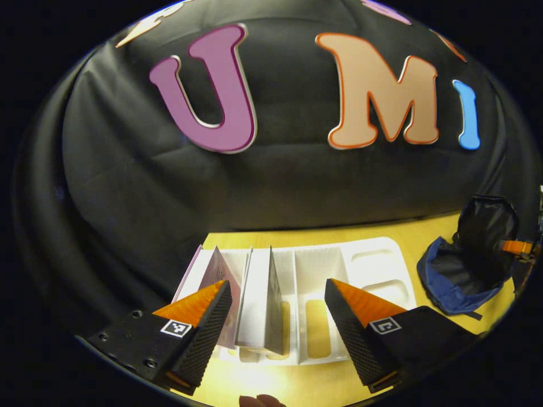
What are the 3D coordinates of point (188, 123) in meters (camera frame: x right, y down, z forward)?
(-0.185, -0.202, 0.337)

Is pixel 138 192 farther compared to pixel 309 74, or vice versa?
pixel 138 192

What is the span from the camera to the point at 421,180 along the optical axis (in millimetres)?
404

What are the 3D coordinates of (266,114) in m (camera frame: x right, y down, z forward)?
(-0.011, -0.207, 0.330)

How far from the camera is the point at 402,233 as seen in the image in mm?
480

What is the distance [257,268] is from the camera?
0.661ft

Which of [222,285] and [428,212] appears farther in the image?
[428,212]

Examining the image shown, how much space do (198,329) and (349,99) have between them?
423 mm

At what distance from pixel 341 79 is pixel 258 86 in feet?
0.540

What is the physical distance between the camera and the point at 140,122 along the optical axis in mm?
325

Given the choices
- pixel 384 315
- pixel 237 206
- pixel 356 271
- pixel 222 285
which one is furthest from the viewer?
pixel 237 206

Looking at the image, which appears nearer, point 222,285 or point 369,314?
point 369,314

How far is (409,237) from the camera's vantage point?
459 millimetres

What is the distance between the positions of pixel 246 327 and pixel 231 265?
169 millimetres

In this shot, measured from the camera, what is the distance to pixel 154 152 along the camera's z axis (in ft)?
1.231

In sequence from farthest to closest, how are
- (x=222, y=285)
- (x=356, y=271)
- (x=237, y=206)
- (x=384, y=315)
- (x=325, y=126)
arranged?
(x=237, y=206) > (x=325, y=126) > (x=356, y=271) > (x=222, y=285) > (x=384, y=315)

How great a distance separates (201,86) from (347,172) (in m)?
0.407

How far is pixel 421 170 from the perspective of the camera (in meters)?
0.386

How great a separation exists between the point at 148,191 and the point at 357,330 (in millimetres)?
553

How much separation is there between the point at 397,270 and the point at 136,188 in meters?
0.651

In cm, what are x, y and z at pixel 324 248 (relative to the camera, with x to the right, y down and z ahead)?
(8.9, 8.6, 28.8)

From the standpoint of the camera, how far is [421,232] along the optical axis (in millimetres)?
463

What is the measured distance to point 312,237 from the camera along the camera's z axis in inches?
20.42
